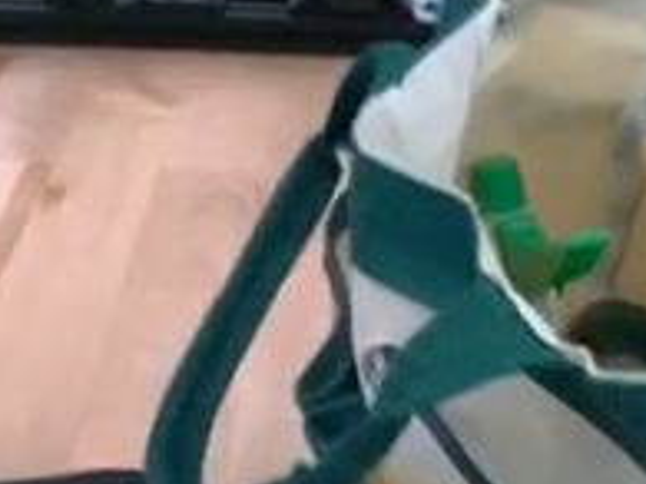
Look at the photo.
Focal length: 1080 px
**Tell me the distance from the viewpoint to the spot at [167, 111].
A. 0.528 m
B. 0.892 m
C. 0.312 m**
A

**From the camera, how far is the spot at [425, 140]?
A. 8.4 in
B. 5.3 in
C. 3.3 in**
A

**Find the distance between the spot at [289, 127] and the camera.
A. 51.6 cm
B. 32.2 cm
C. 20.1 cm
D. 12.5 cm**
A

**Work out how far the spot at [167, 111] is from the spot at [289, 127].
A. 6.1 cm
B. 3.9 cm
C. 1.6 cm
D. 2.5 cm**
A

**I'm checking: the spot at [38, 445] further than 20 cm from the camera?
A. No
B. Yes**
B

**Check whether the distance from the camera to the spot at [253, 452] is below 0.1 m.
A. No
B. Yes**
A

